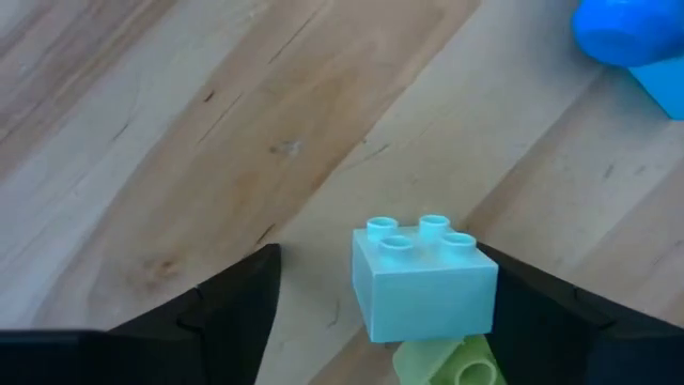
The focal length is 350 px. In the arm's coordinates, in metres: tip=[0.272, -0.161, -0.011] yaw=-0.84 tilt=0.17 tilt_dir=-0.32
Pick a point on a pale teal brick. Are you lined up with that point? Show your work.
Pale teal brick: pixel (425, 278)
Spot straight below the gripper: (377, 256)
Offset right in the picture ≈ 0.005 m
Offset up in the picture ≈ 0.008 m (measured in the arm's xy plane; from this camera angle, the point appears below the landing spot)
Picture right, in the arm's axes = (cos(yaw), sin(yaw)) = (cos(-0.84), sin(-0.84)) = (0.667, -0.745)
Picture up, in the arm's axes = (-sin(yaw), cos(yaw)) = (0.745, 0.667)
Move = offset right × picture right + offset up × picture up = 0.005 × (0.667, -0.745) + 0.008 × (0.745, 0.667) = (0.009, 0.002) m
New position = tip + move = (0.272, -0.161) + (0.009, 0.002) = (0.281, -0.159) m
Length of the move = √(0.009² + 0.002²) = 0.009 m
Lined up (within 0.02 m)? 0.009 < 0.02, so yes
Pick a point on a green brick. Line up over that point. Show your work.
Green brick: pixel (450, 363)
Spot straight below the gripper: (377, 256)
Offset right in the picture ≈ 0.018 m
Offset up in the picture ≈ -0.026 m
Picture right, in the arm's axes = (cos(yaw), sin(yaw)) = (cos(-0.84), sin(-0.84)) = (0.667, -0.745)
Picture up, in the arm's axes = (-sin(yaw), cos(yaw)) = (0.745, 0.667)
Move = offset right × picture right + offset up × picture up = 0.018 × (0.667, -0.745) + (-0.026) × (0.745, 0.667) = (-0.007, -0.031) m
New position = tip + move = (0.272, -0.161) + (-0.007, -0.031) = (0.265, -0.192) m
Length of the move = √((-0.007)² + (-0.031)²) = 0.032 m
Lined up to begin with (within 0.02 m)? 0.032 ≥ 0.02, so no
